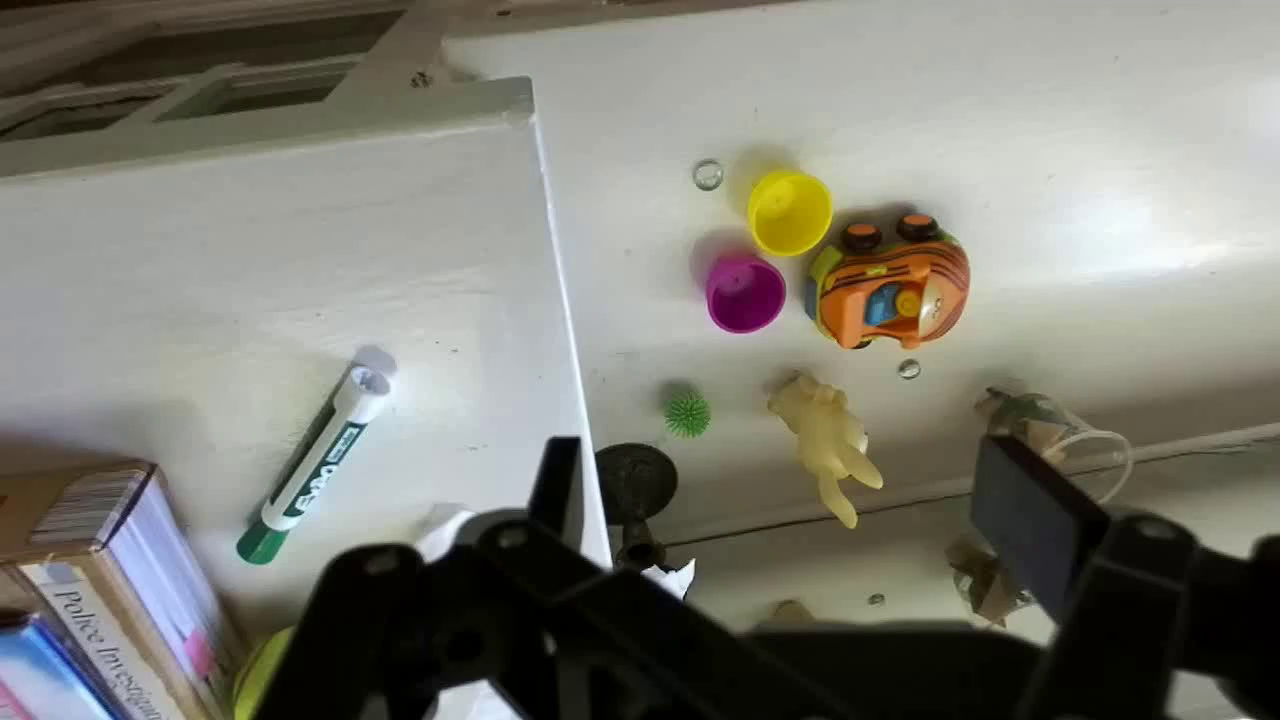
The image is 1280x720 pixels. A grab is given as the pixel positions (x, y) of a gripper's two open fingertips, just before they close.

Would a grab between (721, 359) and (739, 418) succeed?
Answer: No

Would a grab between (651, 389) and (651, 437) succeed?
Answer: No

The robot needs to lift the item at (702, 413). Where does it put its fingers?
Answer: [[653, 417], [716, 397]]

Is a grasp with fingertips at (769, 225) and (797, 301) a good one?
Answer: No

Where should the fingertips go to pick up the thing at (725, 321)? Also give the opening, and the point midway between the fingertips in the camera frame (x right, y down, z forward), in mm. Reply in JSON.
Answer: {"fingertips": [[695, 313], [787, 260]], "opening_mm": 80, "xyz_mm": [74, -59, 560]}

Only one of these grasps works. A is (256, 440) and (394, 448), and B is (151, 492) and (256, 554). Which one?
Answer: A

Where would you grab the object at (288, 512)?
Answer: [[268, 451], [347, 484]]

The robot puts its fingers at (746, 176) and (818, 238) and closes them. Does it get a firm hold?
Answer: Yes

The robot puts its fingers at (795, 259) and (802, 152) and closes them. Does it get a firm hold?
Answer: No

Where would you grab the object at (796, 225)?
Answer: [[742, 245], [830, 169]]

